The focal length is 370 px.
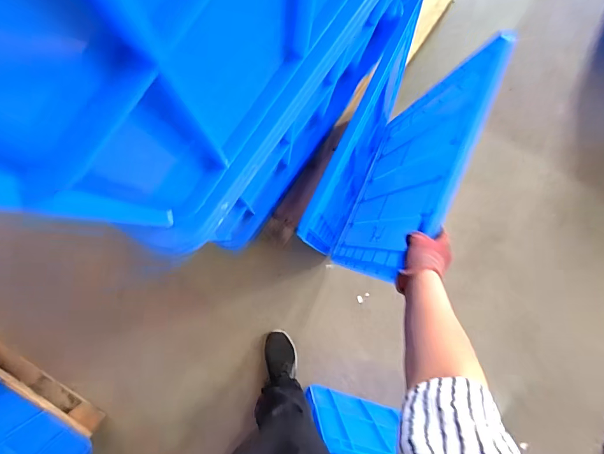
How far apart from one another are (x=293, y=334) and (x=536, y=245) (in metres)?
0.909

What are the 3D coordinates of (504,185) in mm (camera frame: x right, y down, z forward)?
(745, -151, 1362)

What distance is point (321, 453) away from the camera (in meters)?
0.715

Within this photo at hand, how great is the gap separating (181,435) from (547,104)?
5.424 feet

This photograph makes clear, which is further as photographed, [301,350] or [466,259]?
[466,259]

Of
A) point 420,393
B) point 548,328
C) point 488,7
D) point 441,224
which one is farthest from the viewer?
point 488,7

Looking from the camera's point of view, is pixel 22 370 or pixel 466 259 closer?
pixel 22 370

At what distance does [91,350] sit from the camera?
3.847 ft

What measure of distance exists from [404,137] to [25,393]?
1253 millimetres

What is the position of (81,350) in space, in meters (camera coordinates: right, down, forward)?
(-0.696, 0.389, 1.165)

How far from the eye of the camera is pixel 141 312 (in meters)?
1.203

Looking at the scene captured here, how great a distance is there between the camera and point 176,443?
3.856 feet

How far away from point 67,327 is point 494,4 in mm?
1856

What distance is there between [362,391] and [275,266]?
1.611 feet

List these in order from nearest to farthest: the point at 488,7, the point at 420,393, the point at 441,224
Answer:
1. the point at 420,393
2. the point at 441,224
3. the point at 488,7

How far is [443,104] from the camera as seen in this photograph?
86.2 centimetres

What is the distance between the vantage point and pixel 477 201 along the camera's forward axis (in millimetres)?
1452

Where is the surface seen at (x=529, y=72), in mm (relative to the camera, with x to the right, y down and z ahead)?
(849, -576, 1378)

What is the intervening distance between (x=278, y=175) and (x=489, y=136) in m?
1.135

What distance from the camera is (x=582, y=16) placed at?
51.62 inches

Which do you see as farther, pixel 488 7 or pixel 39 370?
pixel 488 7

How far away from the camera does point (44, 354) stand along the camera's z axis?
113.8 cm

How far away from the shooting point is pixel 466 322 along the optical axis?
1361 millimetres
